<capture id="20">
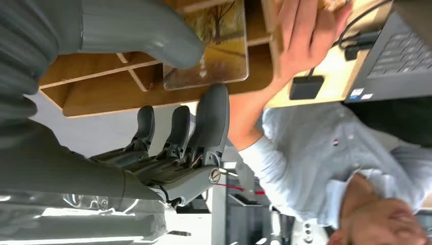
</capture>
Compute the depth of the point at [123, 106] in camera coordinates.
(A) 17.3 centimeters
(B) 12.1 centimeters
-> A
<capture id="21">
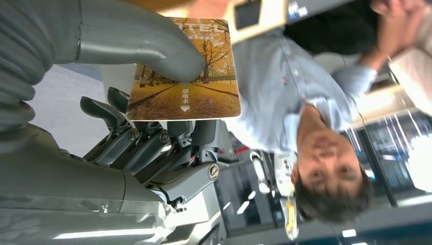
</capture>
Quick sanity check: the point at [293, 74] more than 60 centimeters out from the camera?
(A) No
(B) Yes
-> A
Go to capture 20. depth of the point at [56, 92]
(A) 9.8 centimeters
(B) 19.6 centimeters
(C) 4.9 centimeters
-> B
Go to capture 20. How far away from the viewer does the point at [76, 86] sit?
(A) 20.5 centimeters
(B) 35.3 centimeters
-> A
